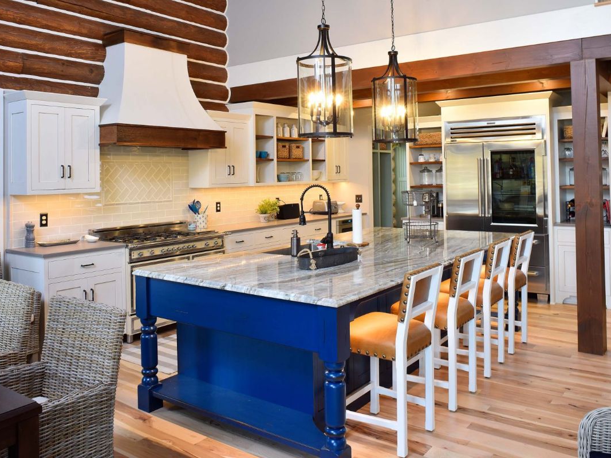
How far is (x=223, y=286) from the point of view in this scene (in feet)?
10.2

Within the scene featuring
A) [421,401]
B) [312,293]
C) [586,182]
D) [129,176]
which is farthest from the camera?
[129,176]

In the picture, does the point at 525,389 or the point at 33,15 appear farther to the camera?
the point at 33,15

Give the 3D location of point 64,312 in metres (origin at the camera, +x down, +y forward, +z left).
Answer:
(0.39, 2.66, 1.13)

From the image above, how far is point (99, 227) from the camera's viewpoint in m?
5.59

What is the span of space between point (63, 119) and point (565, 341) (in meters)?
4.84

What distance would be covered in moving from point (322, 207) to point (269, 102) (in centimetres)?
166

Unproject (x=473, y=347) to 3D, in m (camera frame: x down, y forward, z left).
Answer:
(0.81, 3.87, -1.15)

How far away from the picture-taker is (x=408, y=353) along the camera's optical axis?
10.1 ft

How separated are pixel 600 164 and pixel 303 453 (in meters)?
3.40

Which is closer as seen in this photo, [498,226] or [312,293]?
[312,293]

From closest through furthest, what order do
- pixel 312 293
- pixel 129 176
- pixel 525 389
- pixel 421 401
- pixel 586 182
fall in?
pixel 312 293, pixel 421 401, pixel 525 389, pixel 586 182, pixel 129 176

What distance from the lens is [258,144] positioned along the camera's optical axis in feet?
24.4

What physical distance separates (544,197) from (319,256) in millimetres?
3977

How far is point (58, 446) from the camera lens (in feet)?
7.00

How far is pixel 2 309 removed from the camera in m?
3.08

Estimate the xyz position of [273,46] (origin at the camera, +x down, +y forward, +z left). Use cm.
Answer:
(-212, 657, 37)

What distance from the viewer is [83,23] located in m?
5.43

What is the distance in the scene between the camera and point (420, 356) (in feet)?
13.1

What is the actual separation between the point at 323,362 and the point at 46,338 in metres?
1.48

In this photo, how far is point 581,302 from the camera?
15.7 ft

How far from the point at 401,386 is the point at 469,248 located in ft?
5.73

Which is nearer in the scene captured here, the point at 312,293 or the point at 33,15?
the point at 312,293
